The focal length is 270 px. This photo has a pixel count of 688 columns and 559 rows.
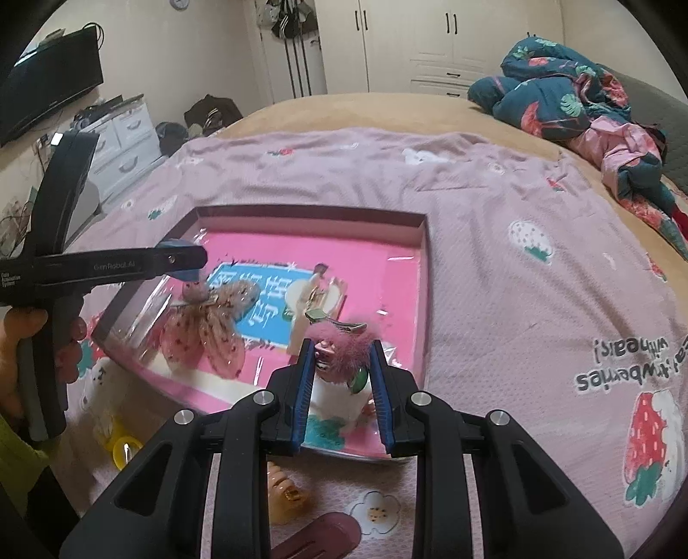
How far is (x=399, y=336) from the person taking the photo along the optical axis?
203mm

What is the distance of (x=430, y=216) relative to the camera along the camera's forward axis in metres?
0.294

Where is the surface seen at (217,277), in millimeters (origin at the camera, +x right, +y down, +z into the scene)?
(-135, -6, 266)

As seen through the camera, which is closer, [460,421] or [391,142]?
[460,421]

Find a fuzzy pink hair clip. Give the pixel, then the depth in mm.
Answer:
(344, 339), 117 mm

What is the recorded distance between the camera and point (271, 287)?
246 millimetres

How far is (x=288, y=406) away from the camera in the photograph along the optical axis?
7.4 cm

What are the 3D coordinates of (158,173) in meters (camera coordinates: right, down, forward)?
(-0.504, -0.302, 0.550)

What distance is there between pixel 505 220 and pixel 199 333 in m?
0.351

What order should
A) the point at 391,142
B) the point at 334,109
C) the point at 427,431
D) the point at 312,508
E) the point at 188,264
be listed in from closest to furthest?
the point at 427,431 < the point at 312,508 < the point at 188,264 < the point at 391,142 < the point at 334,109

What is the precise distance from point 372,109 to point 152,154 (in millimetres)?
1252

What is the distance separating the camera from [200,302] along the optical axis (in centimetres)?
20.7

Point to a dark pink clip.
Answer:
(327, 537)

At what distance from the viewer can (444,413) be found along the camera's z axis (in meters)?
0.065

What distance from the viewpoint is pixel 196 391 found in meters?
0.176

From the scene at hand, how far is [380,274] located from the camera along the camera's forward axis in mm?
251

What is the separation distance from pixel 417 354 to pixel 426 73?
2583 millimetres

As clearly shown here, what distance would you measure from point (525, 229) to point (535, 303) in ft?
0.380

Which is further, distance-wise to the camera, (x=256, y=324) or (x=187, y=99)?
(x=187, y=99)
